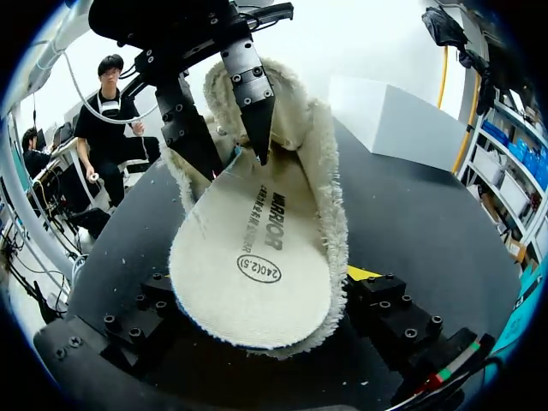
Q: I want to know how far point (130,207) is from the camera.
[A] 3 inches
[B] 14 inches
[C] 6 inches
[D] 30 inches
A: [C]
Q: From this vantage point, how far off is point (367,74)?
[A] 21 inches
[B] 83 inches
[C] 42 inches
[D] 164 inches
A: [C]
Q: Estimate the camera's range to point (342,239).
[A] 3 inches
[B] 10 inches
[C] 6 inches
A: [A]
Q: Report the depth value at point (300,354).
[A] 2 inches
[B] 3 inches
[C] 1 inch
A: [B]
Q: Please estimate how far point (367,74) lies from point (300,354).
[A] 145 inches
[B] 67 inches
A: [B]
